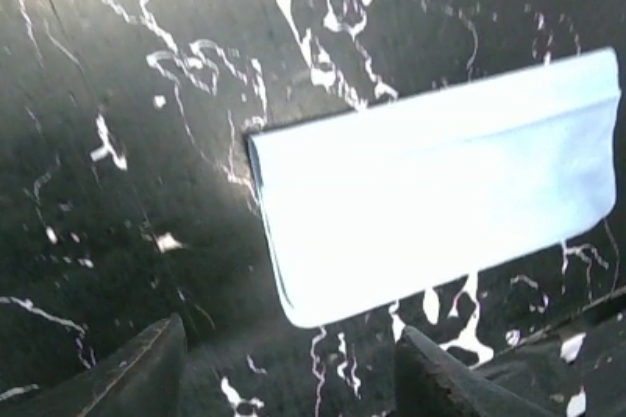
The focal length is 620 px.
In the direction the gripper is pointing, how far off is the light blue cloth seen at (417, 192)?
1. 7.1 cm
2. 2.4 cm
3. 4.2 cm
1. 7.1 cm
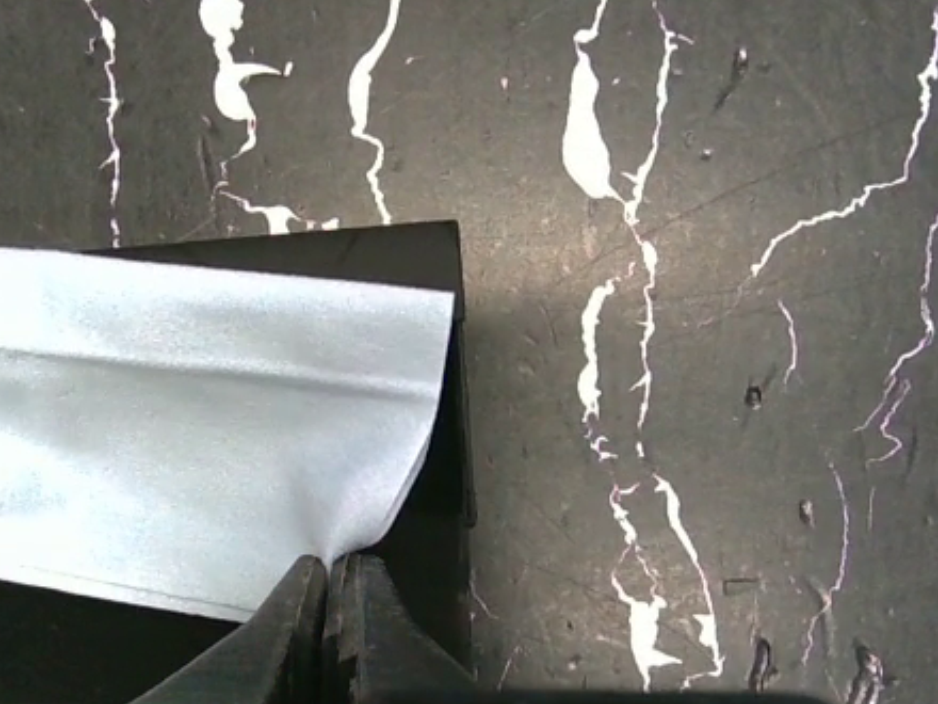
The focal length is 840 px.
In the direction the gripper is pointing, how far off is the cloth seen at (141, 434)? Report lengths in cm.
1.9 cm
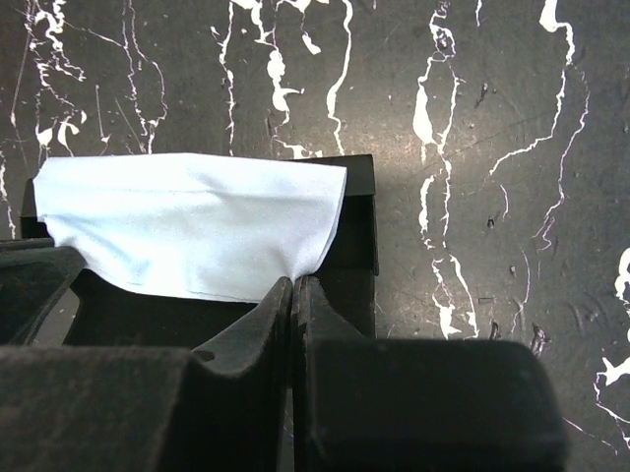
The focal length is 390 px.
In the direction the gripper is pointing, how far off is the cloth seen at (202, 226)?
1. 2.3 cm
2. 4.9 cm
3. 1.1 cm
1. 2.3 cm
